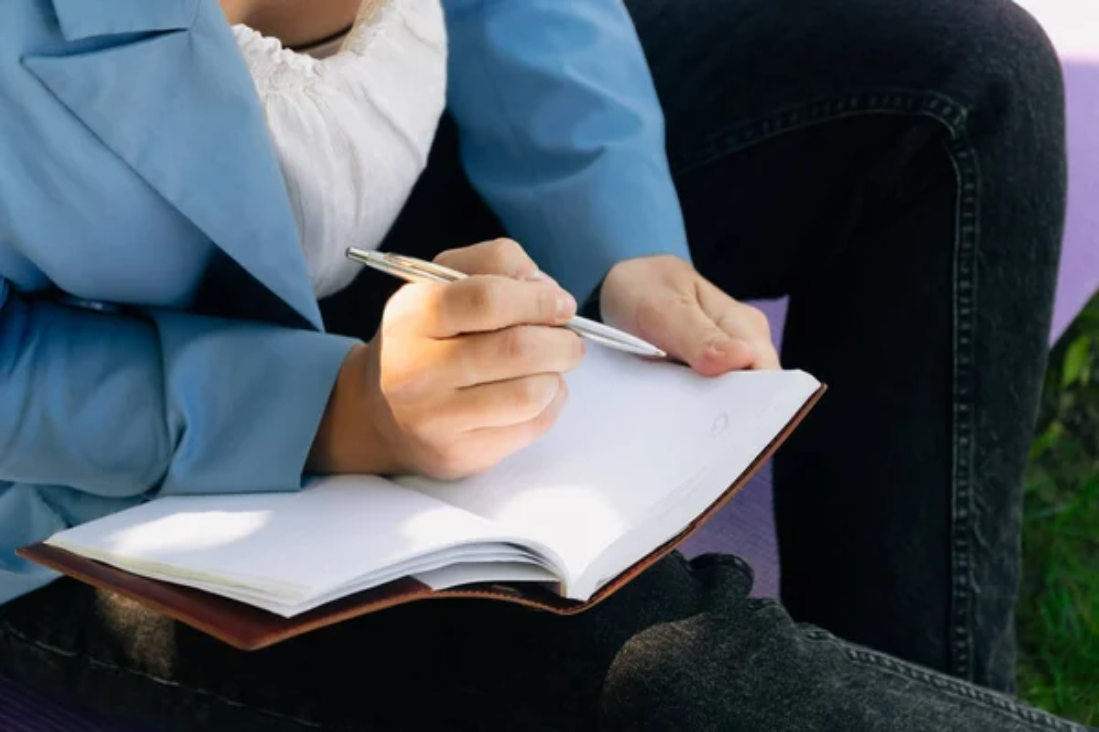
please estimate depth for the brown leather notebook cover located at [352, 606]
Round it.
Estimated at 72 centimeters.

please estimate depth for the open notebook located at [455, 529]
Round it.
Estimated at 75 centimeters.

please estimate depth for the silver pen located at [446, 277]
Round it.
Estimated at 80 centimeters.

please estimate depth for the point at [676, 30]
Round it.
Estimated at 107 centimeters.

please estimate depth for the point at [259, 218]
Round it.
Estimated at 85 centimeters.

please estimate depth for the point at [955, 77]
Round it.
Estimated at 97 centimeters.

